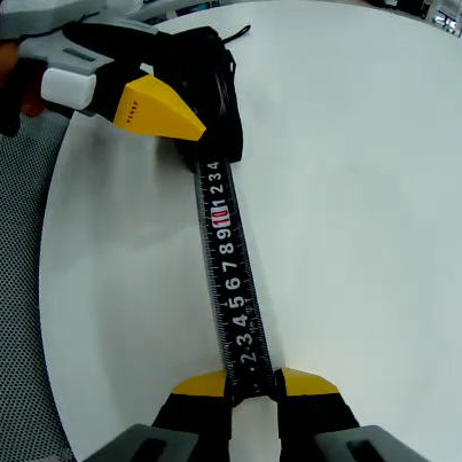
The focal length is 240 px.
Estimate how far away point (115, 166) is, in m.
0.171
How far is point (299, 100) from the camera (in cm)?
17.9
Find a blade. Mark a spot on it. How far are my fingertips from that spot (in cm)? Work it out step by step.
Where the fingertips would meet: pixel (265, 365), depth ≈ 12.5 cm
Blade: pixel (228, 259), depth ≈ 12.8 cm
Forward = object depth - fingertip depth = 12.8 - 12.5 = 0.3 cm
Right of the fingertips ≈ -2.0 cm
Down from the fingertips ≈ -5.9 cm
Straight-line distance = sqrt(forward^2 + right^2 + down^2) = sqrt(0.3^2 + (-2.0)^2 + (-5.9)^2) = 6.2 cm
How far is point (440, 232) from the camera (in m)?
0.142
